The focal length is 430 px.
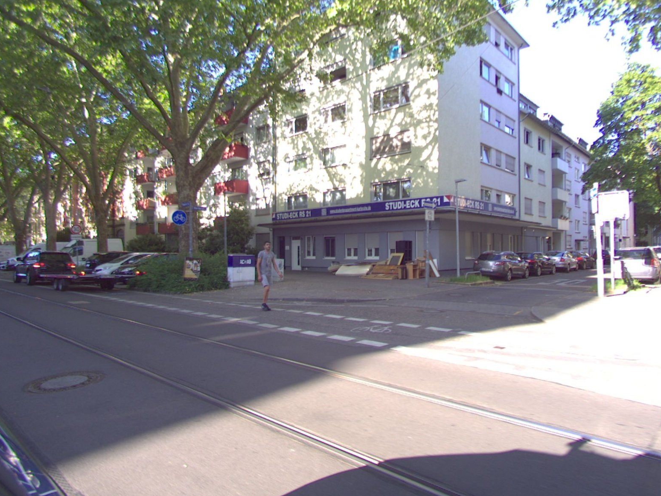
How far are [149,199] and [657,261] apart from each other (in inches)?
1887

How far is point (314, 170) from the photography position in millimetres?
30004

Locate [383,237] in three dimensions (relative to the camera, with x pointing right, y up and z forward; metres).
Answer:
(3.22, 0.59, 25.50)

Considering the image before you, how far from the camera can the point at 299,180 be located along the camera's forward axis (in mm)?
31050

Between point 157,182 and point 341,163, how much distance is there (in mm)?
27043

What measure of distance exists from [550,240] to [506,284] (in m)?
22.4

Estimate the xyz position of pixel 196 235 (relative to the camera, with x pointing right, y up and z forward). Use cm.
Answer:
(-638, 57, 2078)

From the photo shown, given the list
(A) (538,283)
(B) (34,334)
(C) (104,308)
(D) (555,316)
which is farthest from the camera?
(A) (538,283)

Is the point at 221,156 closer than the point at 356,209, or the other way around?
the point at 221,156

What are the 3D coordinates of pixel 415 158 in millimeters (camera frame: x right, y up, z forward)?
(4904, 4984, 24116)

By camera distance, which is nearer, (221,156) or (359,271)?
(221,156)

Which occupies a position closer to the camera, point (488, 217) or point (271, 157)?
point (488, 217)

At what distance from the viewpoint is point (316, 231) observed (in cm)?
2941

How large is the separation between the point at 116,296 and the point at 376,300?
9.20 m

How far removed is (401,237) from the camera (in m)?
24.7

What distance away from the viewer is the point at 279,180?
3264 cm

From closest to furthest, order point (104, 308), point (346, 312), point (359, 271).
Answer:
point (346, 312) → point (104, 308) → point (359, 271)

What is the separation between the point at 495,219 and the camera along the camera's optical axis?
2531 centimetres

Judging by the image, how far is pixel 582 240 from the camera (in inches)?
1719

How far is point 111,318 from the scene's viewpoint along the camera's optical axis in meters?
9.90

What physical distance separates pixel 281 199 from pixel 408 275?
14267 millimetres

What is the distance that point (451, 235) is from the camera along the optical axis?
2389 centimetres

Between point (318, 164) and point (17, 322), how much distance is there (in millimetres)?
22248
